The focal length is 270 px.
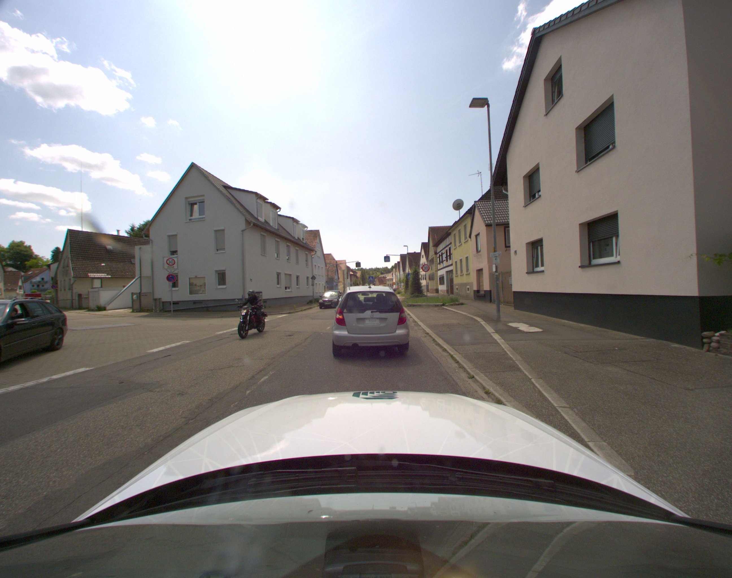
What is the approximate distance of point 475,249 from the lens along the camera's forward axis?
21089mm

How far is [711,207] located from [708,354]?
2.62m

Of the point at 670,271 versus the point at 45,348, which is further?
the point at 45,348

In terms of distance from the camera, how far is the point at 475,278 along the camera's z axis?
21.3 m

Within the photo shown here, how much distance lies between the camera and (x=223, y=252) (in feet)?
66.9

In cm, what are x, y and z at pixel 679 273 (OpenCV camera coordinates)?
(590, -27, 525)

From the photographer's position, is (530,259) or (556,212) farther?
(530,259)

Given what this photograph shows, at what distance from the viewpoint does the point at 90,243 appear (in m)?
34.2

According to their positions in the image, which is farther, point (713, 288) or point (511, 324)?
point (511, 324)

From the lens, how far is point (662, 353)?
15.9 ft

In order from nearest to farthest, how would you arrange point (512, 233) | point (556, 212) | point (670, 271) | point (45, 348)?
point (670, 271) → point (45, 348) → point (556, 212) → point (512, 233)

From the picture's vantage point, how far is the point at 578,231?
26.7ft

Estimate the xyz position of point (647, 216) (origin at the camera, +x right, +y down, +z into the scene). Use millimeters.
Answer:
(5934, -1496, 5877)

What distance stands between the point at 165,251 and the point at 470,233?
24369 millimetres

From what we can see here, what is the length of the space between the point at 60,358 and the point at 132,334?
3.75 meters

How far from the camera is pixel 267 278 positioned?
23103 millimetres

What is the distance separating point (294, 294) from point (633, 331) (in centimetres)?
2691

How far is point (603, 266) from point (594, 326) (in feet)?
5.40

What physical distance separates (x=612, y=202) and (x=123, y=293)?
3773cm

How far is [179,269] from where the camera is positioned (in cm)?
2134

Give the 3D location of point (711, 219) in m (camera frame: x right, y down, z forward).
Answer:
(6.20, -1.21, 4.98)

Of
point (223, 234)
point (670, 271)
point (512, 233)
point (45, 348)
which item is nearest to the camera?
point (670, 271)

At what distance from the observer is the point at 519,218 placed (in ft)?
39.7
